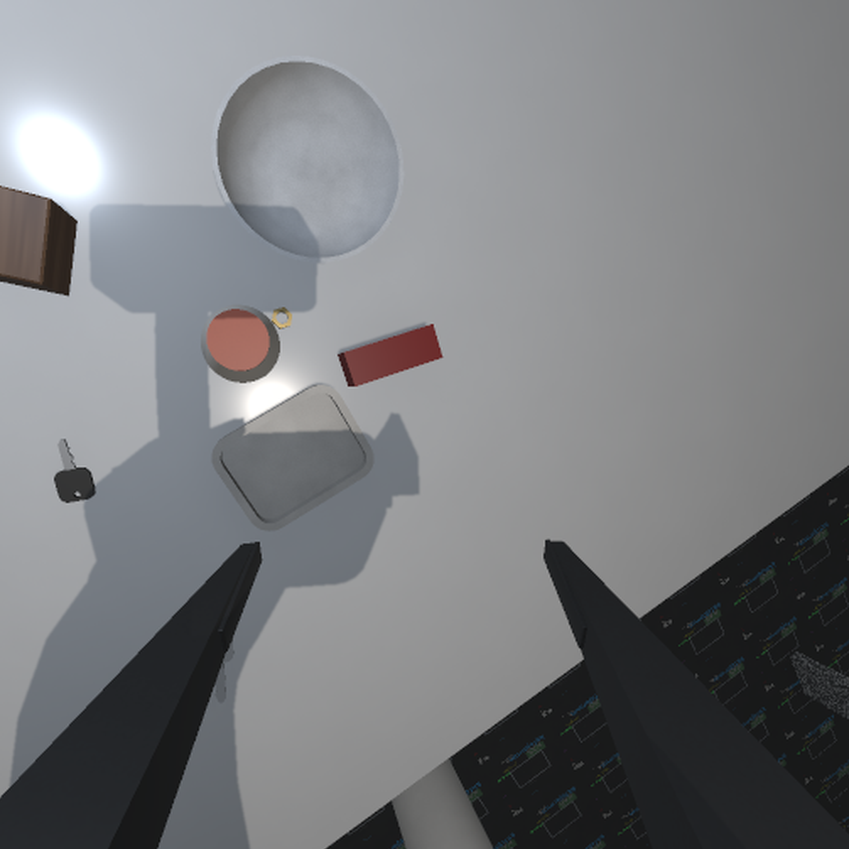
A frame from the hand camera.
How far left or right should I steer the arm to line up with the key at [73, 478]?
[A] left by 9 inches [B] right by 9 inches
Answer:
[A]
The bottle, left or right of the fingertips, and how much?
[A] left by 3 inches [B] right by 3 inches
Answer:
[A]
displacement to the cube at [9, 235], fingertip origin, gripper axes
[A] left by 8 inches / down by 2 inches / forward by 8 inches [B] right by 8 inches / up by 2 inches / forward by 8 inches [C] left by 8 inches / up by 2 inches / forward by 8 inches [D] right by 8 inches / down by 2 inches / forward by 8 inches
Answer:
[C]
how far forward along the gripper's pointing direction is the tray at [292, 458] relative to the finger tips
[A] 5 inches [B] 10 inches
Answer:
[B]
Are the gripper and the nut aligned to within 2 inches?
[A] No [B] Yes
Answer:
[A]
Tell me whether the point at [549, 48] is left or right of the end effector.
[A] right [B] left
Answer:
[A]
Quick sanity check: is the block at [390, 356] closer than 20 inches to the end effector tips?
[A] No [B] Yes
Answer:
[B]
